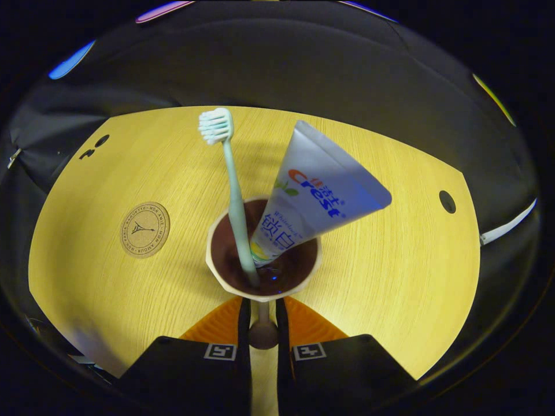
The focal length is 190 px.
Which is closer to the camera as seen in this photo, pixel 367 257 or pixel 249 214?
pixel 249 214

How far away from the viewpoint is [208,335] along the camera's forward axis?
7.4 cm

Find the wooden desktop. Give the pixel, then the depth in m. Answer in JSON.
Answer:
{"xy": [399, 277], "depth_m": 0.200}

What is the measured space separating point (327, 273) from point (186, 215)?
200 millimetres

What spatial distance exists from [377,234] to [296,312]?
17.7cm

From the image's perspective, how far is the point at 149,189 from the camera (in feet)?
0.807

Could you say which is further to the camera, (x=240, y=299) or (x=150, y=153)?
(x=150, y=153)

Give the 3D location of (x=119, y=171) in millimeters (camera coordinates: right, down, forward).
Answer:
(-312, -87, 265)

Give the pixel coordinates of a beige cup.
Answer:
(264, 289)

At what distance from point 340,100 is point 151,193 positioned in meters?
0.376

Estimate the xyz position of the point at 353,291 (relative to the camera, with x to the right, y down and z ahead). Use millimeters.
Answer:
(95, 113, 192)

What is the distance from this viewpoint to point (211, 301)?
7.10 inches

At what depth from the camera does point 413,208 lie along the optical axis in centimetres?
25.2

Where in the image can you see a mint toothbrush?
(236, 197)

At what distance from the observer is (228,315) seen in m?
0.101

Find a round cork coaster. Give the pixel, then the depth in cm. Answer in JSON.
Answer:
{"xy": [144, 228], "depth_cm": 21.5}

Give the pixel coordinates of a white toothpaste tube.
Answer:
(313, 196)

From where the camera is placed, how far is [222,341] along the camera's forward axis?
0.229ft

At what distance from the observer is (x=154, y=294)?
17.5cm

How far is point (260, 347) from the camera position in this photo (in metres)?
0.092

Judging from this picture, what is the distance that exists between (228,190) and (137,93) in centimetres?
41.0

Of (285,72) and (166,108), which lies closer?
(285,72)
